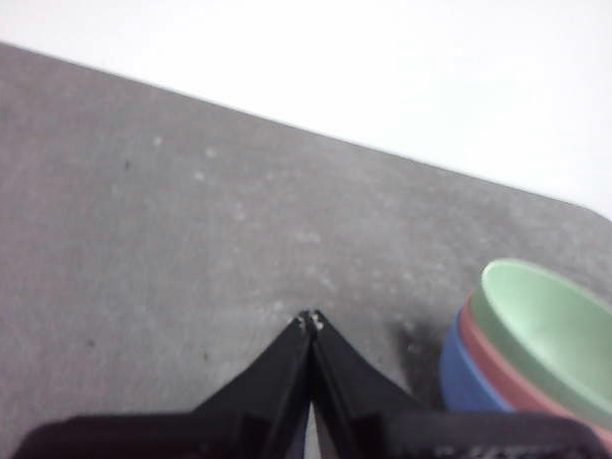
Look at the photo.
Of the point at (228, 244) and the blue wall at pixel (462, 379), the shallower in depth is the blue wall at pixel (462, 379).
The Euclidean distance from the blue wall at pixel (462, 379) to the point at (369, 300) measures 15cm.
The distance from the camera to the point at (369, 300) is 45cm.
